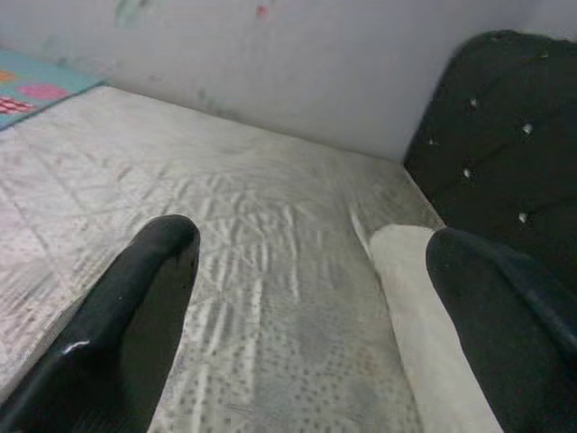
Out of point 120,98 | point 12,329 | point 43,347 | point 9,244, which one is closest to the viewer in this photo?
point 43,347

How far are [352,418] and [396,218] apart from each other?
0.67 meters

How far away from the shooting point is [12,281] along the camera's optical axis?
20.84 inches

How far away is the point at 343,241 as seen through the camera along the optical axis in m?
0.89

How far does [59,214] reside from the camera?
2.218 ft

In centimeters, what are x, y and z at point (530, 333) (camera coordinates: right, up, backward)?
(4.2, -2.1, -6.4)

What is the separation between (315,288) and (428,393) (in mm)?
271

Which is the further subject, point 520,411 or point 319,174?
point 319,174

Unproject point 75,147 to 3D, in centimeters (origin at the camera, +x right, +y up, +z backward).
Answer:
(-53.1, 16.6, -88.7)

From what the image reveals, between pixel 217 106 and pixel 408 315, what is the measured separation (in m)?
1.06

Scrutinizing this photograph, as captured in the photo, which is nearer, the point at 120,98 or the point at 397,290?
the point at 397,290

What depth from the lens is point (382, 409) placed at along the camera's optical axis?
532mm

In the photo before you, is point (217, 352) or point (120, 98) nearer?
point (217, 352)

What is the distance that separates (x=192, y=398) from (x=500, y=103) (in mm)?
1036

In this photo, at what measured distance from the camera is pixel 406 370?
59.1cm

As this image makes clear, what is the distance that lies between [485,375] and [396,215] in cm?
104.8

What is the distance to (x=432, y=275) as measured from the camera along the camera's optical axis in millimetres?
102

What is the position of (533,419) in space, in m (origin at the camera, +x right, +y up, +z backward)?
(0.042, -0.036, -0.064)

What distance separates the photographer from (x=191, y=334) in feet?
1.77

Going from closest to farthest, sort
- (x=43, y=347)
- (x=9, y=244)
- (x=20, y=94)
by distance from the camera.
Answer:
1. (x=43, y=347)
2. (x=9, y=244)
3. (x=20, y=94)

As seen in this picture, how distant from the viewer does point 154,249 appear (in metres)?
0.08

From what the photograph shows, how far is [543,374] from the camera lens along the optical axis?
62 millimetres

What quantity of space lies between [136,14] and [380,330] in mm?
1237
